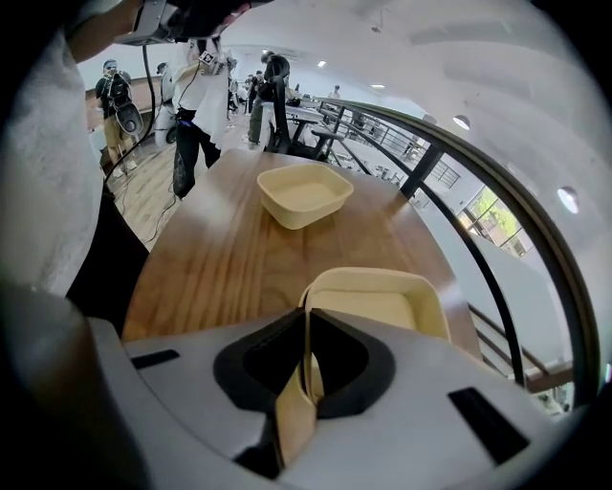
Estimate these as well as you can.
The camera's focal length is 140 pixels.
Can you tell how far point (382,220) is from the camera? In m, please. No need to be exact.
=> The range from the camera to point (382,220) is 0.31 metres.
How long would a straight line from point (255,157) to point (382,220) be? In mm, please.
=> From point (255,157) to point (382,220) it is 368 millimetres.
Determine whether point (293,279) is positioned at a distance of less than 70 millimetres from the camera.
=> no
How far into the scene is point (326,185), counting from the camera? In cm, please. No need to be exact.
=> Point (326,185) has a depth from the camera of 31 centimetres.
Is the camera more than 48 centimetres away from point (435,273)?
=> no
